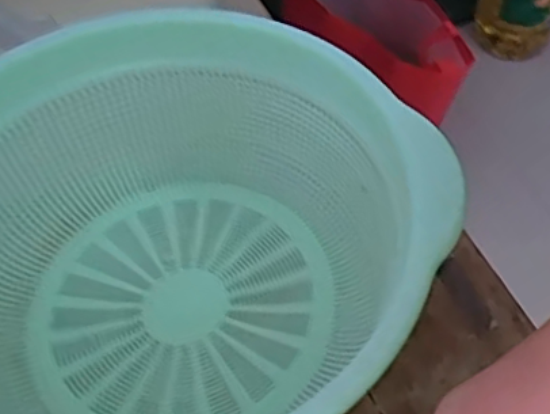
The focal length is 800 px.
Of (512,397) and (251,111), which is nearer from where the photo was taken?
(512,397)

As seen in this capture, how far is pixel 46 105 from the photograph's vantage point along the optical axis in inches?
20.17

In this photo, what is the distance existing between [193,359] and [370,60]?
2.476ft

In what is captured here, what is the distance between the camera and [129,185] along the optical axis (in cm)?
55.9

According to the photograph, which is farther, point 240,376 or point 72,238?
point 72,238

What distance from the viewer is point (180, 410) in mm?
483

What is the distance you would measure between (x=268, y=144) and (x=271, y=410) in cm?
16.9

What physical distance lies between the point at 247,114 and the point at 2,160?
0.489ft

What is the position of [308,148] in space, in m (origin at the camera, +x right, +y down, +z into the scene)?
(0.022, -0.038, 0.517)

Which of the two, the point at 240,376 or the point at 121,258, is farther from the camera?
the point at 121,258

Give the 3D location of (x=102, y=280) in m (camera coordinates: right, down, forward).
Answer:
(-0.108, 0.046, 0.539)

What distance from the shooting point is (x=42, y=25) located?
2.328ft

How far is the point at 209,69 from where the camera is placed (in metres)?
0.524

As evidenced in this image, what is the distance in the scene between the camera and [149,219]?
1.838 feet

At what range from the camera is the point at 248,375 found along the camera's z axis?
19.36 inches

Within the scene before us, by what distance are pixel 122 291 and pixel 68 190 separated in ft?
0.243

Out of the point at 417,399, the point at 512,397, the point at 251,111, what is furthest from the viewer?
the point at 251,111

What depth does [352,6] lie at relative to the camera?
4.346 ft

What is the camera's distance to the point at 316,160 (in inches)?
20.32

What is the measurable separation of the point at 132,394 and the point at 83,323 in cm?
5.7

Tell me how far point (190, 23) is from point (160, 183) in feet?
0.397

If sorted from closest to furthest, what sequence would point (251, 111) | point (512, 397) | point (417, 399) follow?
1. point (512, 397)
2. point (417, 399)
3. point (251, 111)

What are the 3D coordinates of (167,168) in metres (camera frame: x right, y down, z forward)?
(-0.071, -0.027, 0.562)
